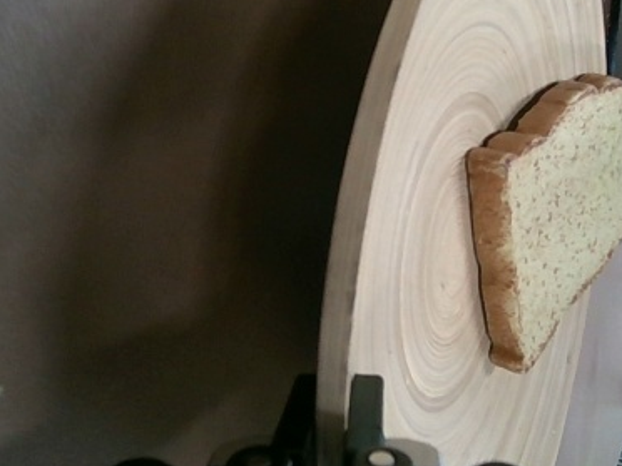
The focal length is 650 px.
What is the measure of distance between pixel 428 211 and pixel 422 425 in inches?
3.32

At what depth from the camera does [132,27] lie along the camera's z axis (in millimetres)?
155

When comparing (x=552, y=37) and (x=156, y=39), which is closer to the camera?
(x=156, y=39)

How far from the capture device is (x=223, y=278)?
196 mm

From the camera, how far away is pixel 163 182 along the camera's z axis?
0.561 ft

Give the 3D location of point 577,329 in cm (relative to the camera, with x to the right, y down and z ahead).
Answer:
(15.0, 5.5, 35.3)

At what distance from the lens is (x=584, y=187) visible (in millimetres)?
296

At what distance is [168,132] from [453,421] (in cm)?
17.8

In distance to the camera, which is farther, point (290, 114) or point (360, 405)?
point (290, 114)

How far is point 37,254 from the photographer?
14.6 cm

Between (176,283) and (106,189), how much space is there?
3.5 centimetres

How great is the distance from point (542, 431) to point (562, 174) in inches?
5.83

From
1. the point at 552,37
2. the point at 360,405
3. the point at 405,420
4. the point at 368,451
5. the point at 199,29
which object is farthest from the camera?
the point at 552,37

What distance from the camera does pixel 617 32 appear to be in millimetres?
587

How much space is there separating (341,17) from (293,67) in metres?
0.03

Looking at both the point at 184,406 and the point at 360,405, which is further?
the point at 184,406

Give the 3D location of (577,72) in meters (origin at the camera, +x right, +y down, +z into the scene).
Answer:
(0.135, -0.081, 0.311)

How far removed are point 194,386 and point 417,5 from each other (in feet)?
0.40

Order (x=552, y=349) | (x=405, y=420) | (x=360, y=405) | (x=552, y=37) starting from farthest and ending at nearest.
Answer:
1. (x=552, y=349)
2. (x=552, y=37)
3. (x=405, y=420)
4. (x=360, y=405)

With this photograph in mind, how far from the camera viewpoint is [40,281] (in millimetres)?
148

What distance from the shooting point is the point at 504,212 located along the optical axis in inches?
9.69

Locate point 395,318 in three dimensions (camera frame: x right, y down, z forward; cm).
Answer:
(2.9, 2.9, 22.2)

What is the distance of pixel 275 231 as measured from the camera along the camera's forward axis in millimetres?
212
